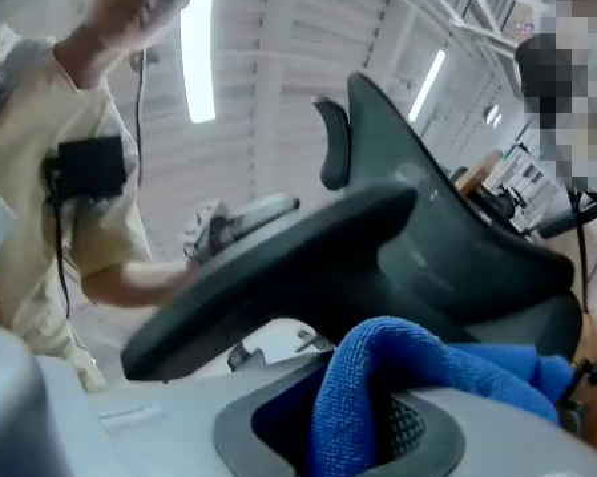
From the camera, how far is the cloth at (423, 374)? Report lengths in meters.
0.068 meters
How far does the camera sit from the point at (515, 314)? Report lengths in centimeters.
18.8 centimeters
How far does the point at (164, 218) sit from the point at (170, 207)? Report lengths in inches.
6.7 inches
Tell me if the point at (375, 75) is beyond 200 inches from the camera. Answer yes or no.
no
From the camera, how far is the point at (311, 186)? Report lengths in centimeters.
367.1 centimeters
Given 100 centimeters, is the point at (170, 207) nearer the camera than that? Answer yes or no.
no
